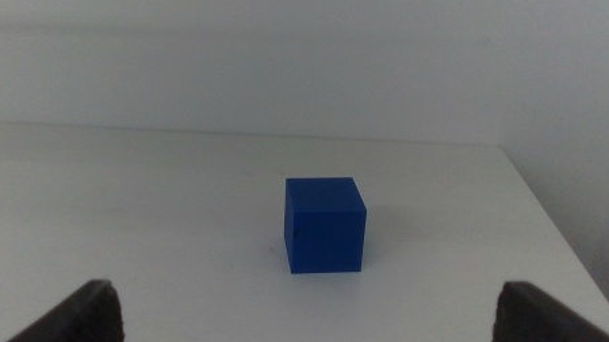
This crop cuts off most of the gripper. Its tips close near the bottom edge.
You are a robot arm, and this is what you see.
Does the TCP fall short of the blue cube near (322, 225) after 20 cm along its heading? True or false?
true
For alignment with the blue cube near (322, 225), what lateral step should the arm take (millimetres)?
right: 24
